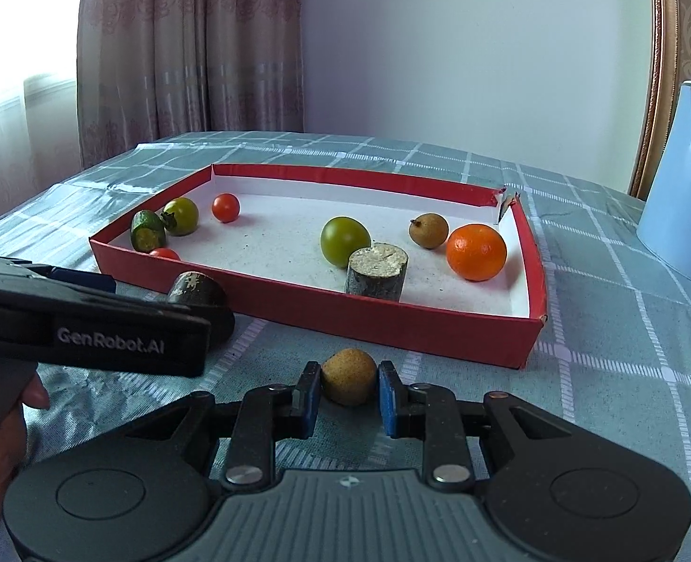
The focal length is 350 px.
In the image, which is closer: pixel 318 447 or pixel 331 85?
pixel 318 447

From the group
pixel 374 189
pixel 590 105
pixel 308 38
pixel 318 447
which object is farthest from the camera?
pixel 308 38

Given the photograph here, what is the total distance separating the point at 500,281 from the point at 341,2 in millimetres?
1265

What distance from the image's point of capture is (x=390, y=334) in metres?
0.182

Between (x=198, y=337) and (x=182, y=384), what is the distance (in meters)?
0.077

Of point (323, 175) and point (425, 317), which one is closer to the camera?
point (425, 317)

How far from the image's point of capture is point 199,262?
25.5 cm

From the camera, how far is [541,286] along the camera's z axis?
18.4 centimetres

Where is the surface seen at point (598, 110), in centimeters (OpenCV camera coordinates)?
(71.1, -48.3, 72.0)

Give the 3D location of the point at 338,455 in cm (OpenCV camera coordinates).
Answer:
(-0.3, 7.3, 13.5)

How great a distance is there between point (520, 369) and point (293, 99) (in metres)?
1.398

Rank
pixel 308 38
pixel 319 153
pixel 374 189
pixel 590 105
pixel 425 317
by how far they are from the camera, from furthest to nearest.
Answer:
pixel 308 38 → pixel 590 105 → pixel 319 153 → pixel 374 189 → pixel 425 317

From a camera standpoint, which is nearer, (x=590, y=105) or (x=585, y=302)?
(x=585, y=302)

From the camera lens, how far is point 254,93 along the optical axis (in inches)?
45.75

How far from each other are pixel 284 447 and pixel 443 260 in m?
0.181

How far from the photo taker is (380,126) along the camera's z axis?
1.178 metres

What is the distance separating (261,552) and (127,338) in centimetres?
7.5

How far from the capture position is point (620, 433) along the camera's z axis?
0.131 meters

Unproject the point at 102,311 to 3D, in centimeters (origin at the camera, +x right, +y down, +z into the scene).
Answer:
(-7.0, 0.8, 8.5)

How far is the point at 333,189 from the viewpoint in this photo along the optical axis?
1.110 feet

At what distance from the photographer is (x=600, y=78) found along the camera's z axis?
0.669 meters

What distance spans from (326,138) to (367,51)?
704 millimetres

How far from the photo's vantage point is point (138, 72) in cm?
76.7
